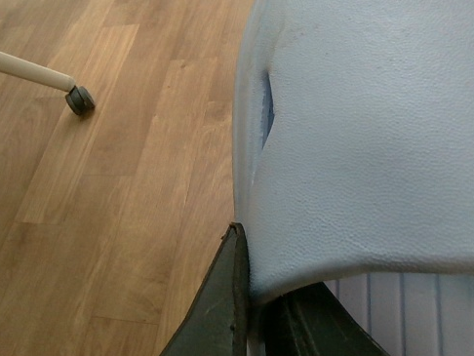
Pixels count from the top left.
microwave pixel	Microwave not visible.
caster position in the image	(80, 100)
